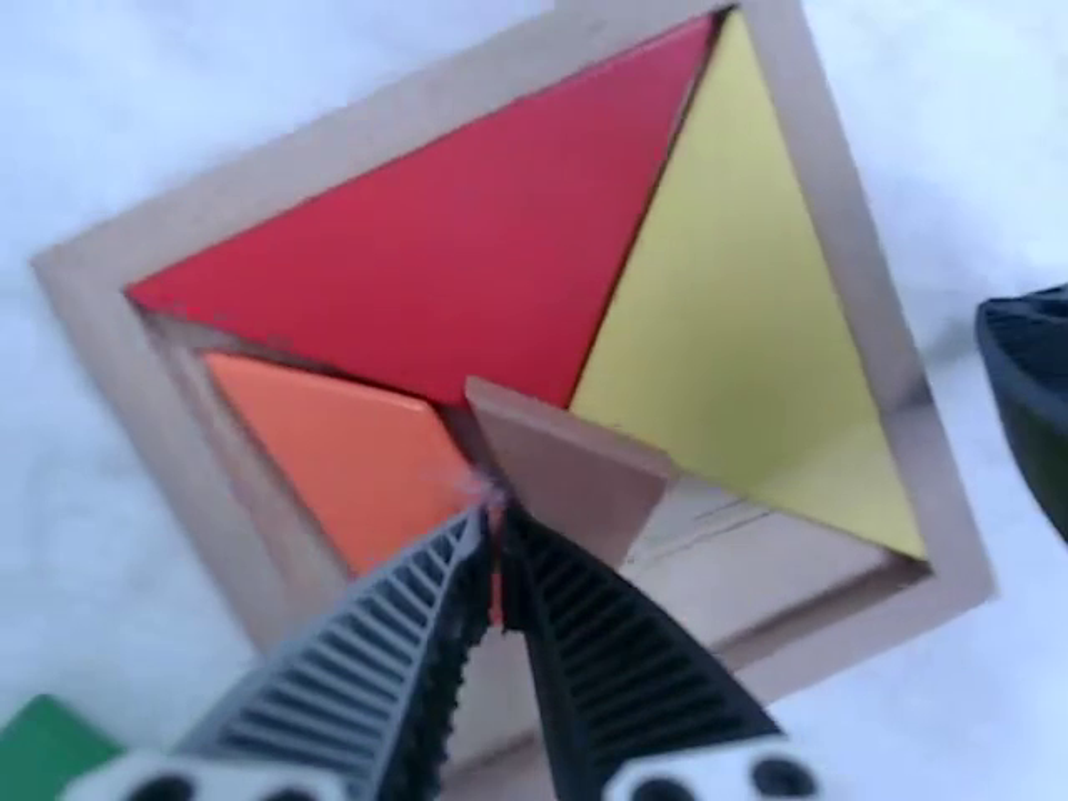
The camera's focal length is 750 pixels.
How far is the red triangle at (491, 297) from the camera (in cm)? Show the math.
Actual size ≈ 4.2 cm
Edges: (419, 147), (540, 398)
Size in pixels = √((540 − 419)² + (398 − 147)²) = 279 px
Distance from the camera = focal length × actual size / size in pixels = 750 × 4.2 / 279 = 11.3 cm
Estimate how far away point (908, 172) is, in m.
0.126
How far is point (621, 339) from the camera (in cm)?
11.9
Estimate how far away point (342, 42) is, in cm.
11.5
